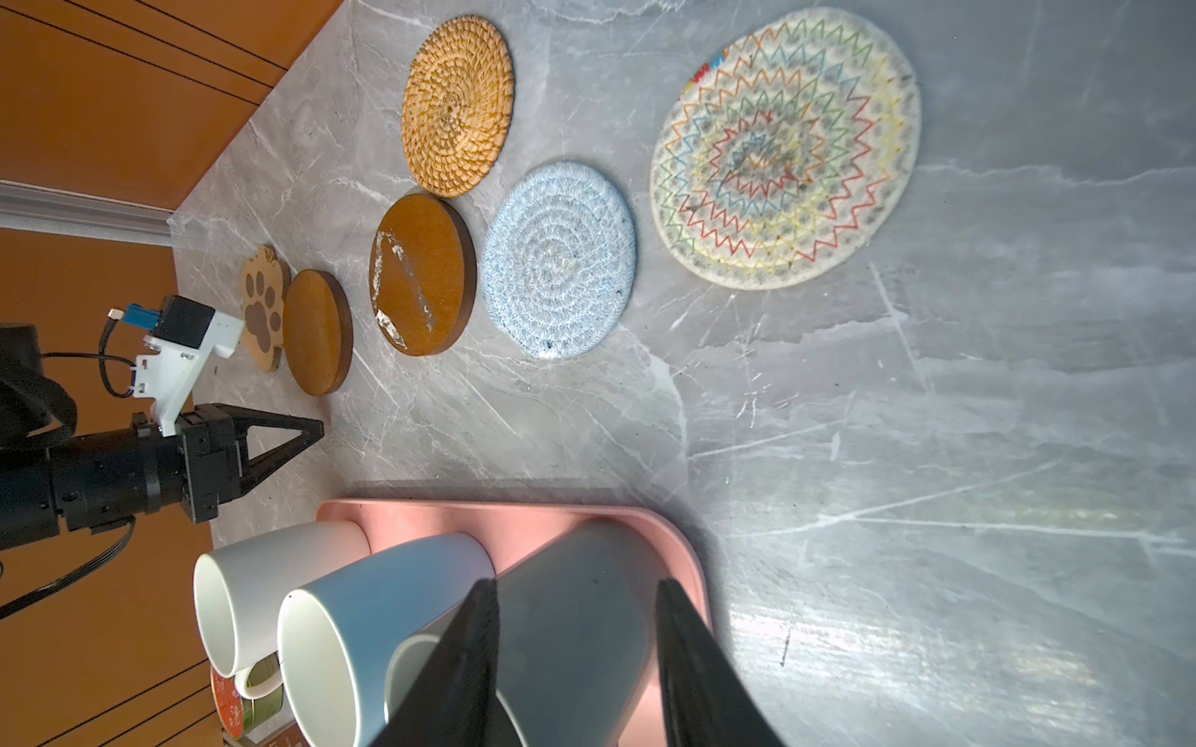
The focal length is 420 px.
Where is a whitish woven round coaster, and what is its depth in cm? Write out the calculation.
Position in the image: (787, 146)
Endpoints: (714, 59), (859, 246)
Apparent size = sqrt((859 - 714)^2 + (246 - 59)^2) = 237 px
Physical size: about 10.1 cm
Depth = focal length * physical size / apparent size = 420 * 10.1 / 237 = 17.9 cm
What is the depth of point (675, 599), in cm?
8.5
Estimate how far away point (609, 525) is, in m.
0.226
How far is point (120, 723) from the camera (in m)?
0.556
